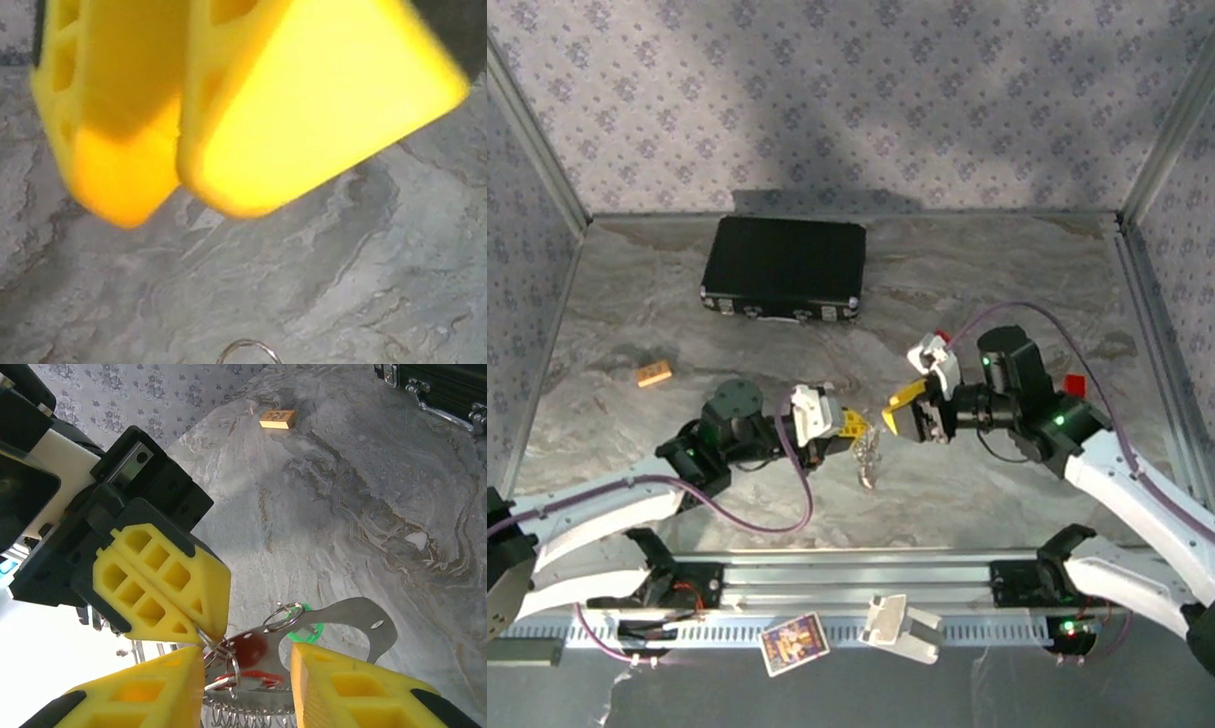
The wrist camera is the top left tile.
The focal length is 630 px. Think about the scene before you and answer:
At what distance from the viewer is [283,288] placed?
1.249 feet

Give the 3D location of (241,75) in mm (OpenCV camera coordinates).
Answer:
(0, -13, 82)

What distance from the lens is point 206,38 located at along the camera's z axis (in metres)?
0.087

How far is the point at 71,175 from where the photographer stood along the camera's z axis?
110mm

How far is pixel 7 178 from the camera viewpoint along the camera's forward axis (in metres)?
0.496

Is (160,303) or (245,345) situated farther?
(160,303)

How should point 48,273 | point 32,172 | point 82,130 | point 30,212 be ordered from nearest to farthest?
point 82,130 → point 48,273 → point 30,212 → point 32,172

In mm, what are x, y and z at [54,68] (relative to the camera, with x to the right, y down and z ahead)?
(-36, -22, 120)

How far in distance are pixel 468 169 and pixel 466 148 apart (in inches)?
1.12

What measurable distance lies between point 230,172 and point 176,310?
295 mm

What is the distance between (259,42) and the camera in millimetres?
80

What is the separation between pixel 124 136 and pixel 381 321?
27.4cm

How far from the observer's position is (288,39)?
7.9cm

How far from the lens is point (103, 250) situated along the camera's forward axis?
41.8 cm

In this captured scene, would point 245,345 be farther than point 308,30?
Yes

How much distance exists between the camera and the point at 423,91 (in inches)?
3.44

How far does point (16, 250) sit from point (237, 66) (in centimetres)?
38.0

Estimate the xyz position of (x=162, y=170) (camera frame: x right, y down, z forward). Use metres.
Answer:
(-0.016, -0.002, 0.121)

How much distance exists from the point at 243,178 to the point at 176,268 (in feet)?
1.045

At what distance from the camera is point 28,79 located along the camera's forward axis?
0.646 metres

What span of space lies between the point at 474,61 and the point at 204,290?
0.307 m

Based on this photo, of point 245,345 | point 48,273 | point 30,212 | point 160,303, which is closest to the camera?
point 245,345

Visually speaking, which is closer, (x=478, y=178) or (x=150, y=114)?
(x=150, y=114)
